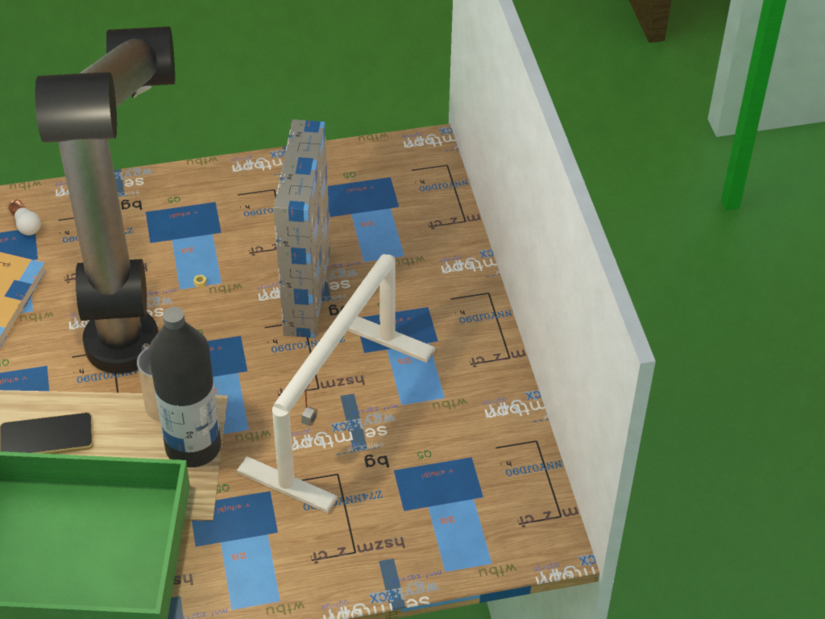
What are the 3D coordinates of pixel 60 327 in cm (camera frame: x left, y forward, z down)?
(58.5, 275.0, 3.0)

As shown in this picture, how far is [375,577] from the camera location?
8.005 ft

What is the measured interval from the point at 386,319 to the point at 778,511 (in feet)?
4.485

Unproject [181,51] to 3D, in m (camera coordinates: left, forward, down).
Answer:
(0.650, 4.664, -0.727)

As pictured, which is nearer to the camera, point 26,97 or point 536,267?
point 536,267

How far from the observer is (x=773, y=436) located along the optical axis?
12.458ft

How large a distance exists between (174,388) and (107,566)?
0.932 ft

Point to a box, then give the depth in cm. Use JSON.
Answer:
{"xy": [302, 227], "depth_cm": 254.3}

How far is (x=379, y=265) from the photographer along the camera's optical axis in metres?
2.570

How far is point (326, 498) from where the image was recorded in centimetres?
251.6

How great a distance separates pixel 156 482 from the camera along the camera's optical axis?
252.8 centimetres

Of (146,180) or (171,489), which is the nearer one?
(171,489)

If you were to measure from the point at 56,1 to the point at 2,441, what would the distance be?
250.9 centimetres

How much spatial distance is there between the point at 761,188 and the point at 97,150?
2.398 meters

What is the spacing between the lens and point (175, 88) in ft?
14.965

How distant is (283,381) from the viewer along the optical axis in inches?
105.50

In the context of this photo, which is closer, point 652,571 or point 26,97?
point 652,571

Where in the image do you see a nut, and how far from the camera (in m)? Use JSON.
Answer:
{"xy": [309, 416], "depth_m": 2.488}

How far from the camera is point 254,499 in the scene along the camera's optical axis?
252.9cm
